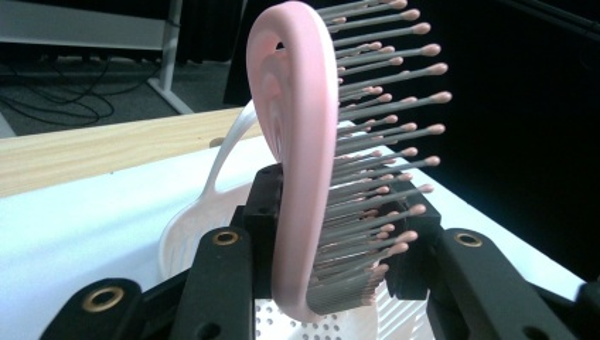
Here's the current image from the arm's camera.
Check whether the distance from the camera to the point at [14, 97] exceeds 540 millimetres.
Yep

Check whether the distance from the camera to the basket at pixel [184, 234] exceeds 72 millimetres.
Yep

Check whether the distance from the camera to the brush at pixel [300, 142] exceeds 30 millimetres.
Yep

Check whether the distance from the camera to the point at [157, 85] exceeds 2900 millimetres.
Nope

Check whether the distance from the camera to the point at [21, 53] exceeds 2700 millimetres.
Nope

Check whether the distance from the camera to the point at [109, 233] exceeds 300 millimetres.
Nope

